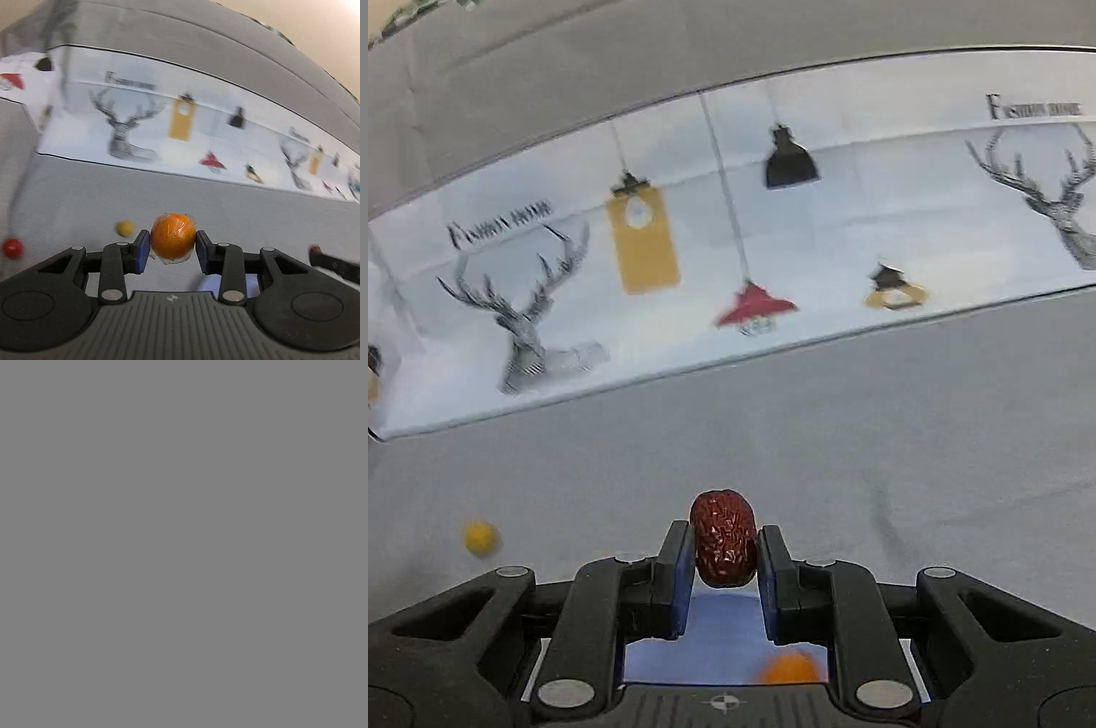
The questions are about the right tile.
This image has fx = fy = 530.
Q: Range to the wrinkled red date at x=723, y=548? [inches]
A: around 5.1 in
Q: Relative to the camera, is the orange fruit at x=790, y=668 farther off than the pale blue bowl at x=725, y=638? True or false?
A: false
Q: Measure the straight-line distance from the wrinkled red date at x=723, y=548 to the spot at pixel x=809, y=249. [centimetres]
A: around 46.2 cm
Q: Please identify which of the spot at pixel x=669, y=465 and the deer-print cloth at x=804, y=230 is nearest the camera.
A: the spot at pixel x=669, y=465
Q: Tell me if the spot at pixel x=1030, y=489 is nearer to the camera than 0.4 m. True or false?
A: true
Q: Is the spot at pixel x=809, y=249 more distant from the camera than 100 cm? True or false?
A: false
